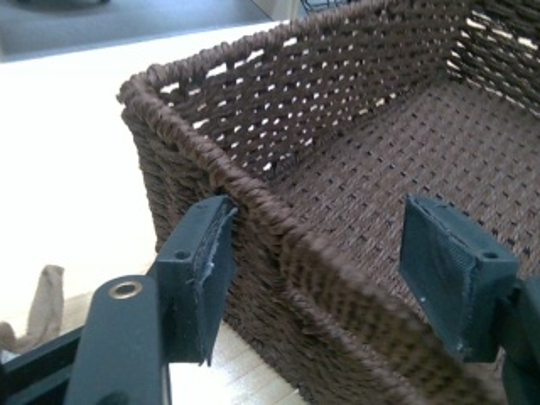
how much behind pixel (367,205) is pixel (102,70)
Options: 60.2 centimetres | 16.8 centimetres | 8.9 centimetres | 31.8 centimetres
8.9 centimetres
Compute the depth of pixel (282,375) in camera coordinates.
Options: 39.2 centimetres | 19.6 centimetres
19.6 centimetres
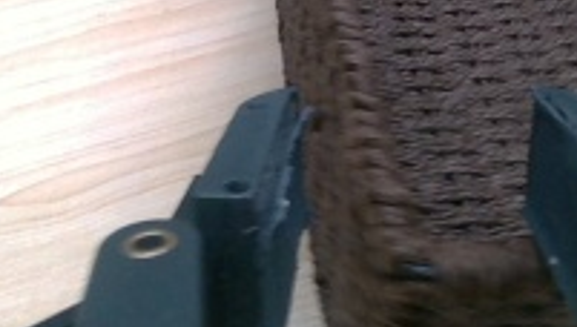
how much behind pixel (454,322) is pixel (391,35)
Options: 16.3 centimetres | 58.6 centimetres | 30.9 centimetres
16.3 centimetres
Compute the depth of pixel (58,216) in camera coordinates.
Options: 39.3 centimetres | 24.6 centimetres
24.6 centimetres
